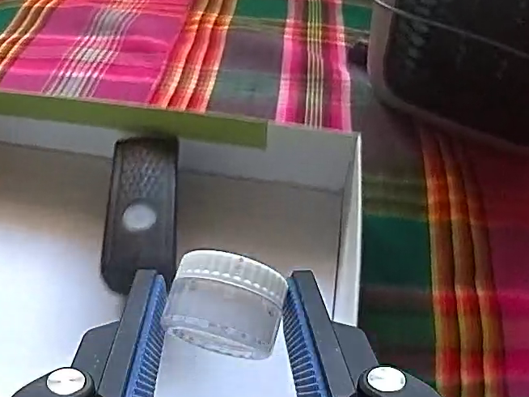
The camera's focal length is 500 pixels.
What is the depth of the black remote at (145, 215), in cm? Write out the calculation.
True size ~ 2.6 cm
Opposite edges: (106, 215), (175, 215)
Size in pixels = 175 - 106 = 69 px
Depth = focal length * true size / size in pixels = 500 * 2.6 / 69 = 18.8 cm
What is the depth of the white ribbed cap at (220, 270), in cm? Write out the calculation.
True size ~ 2.5 cm
Opposite edges: (181, 258), (286, 290)
Size in pixels = sqrt((286 - 181)**2 + (290 - 258)**2) = 110 px
Depth = focal length * true size / size in pixels = 500 * 2.5 / 110 = 11.4 cm
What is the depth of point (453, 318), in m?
0.17
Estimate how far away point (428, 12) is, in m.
0.20
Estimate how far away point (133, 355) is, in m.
0.09
